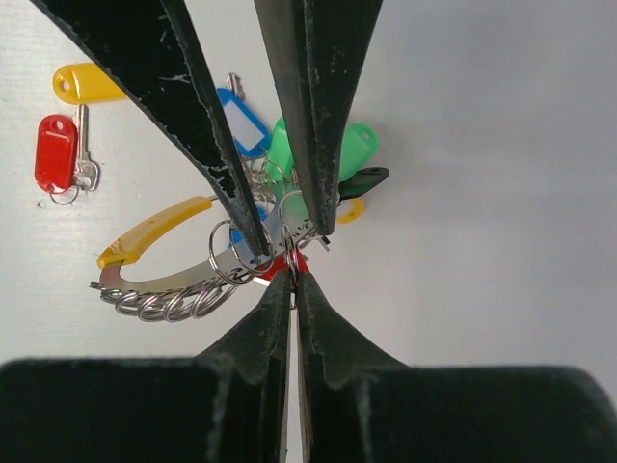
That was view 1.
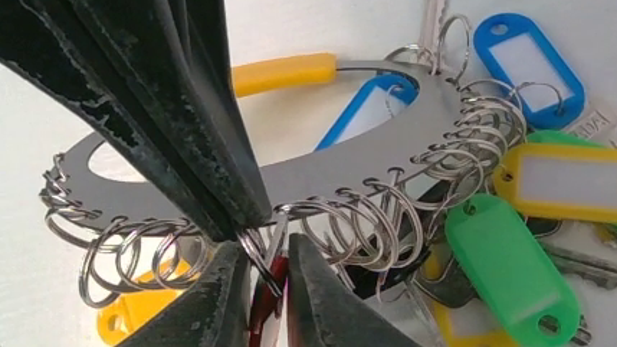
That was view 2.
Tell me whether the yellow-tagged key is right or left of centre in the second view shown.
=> Right
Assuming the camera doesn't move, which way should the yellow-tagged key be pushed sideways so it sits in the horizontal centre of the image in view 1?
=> Right
